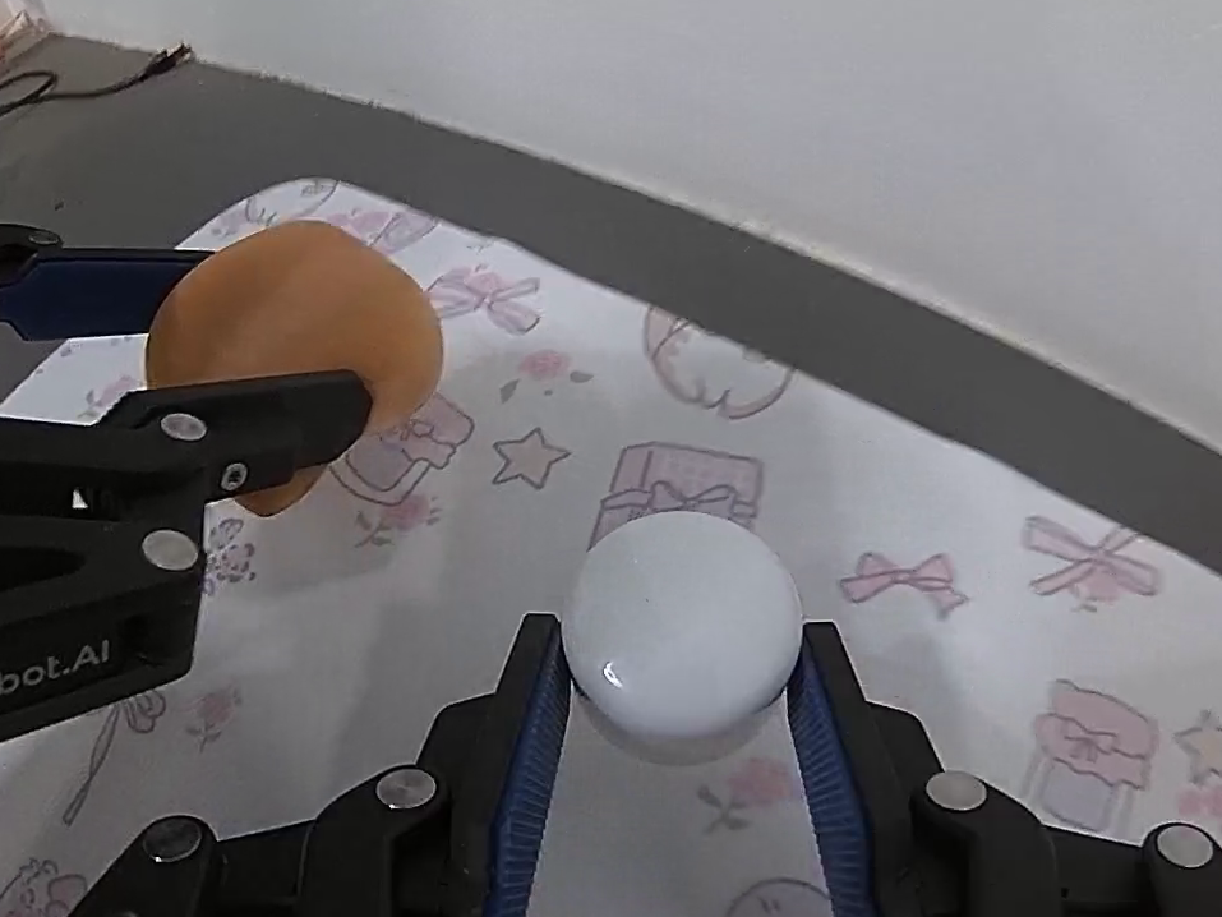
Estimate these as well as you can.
Input: Does the width of the white ball located at (685, 616) exceed 6 centimeters?
Output: no
Input: Report the depth value at the white ball located at (685, 616). Round it.
Output: 10 centimeters
